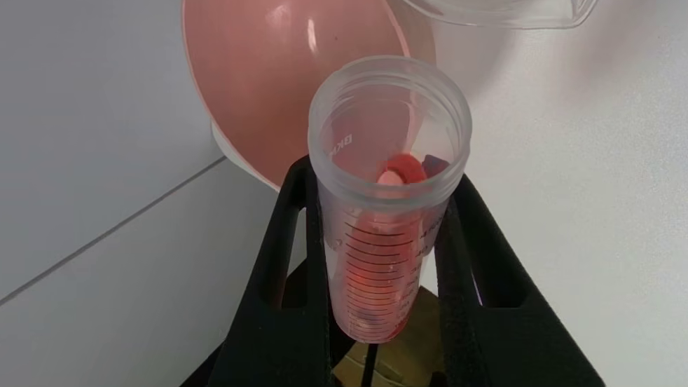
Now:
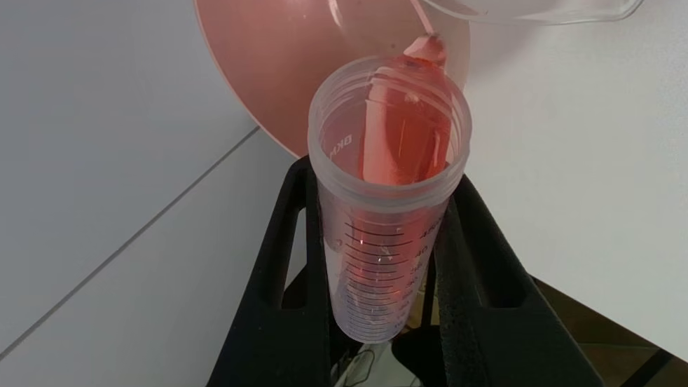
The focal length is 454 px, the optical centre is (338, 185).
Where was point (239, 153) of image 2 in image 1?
[200, 183]
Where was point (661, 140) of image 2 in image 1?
[602, 182]
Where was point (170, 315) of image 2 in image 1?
[102, 351]
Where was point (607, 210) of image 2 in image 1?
[554, 251]
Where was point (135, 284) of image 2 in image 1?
[70, 309]
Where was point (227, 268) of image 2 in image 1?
[170, 306]
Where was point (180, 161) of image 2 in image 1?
[139, 181]
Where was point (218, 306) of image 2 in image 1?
[155, 349]
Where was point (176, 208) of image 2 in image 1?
[127, 231]
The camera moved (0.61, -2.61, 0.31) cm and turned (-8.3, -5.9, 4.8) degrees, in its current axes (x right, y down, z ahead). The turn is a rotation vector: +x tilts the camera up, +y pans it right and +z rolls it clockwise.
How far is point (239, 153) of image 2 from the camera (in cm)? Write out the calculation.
Match in image 1: (200, 183)
Lens distortion: small
With the camera's turn undone = (200, 183) rotated by (8.3, 5.9, -4.8) degrees = (246, 127)
Disparity in y = 127 - 153 = -26 px
Pixels from centre = 127 - 185 = -58 px
Depth = (focal length * move down - pixels from centre * move ahead) / disparity = (454 * (-2.61) - (-58) * 0.31) / (-26) = (-1184.94 - (-17.98)) / (-26) = -1166.96 / (-26) = 44.9 cm
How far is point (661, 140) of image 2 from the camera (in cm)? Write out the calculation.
Match in image 1: (602, 182)
Lens distortion: small
With the camera's turn undone = (602, 182) rotated by (8.3, 5.9, -4.8) degrees = (670, 87)
Disparity in y = 87 - 140 = -53 px
Pixels from centre = 87 - 185 = -98 px
Depth = (focal length * move down - pixels from centre * move ahead) / disparity = (454 * (-2.61) - (-98) * 0.31) / (-53) = (-1184.94 - (-30.38)) / (-53) = -1154.56 / (-53) = 21.8 cm
